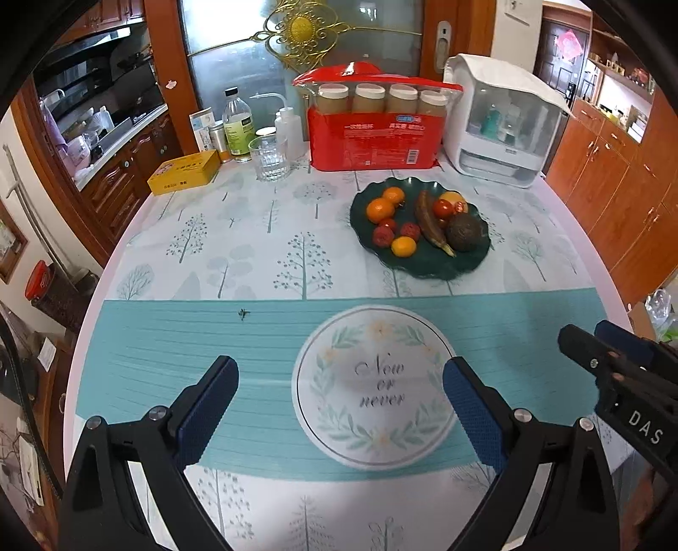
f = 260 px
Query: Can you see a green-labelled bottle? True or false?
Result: True
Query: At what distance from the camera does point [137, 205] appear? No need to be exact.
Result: Approximately 123cm.
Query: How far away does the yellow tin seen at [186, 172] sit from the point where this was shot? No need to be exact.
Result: Approximately 49cm.
